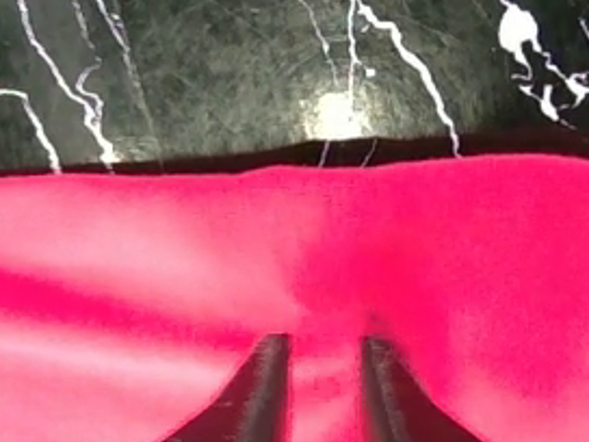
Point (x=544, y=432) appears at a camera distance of 6 inches.
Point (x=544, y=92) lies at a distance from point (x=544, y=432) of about 2 inches.
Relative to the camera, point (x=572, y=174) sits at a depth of 5 inches.
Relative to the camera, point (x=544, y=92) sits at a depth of 5 inches.
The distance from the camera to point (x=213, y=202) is 6 inches.
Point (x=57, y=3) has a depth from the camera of 6 inches.
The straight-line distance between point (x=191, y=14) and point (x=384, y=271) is 2 inches.
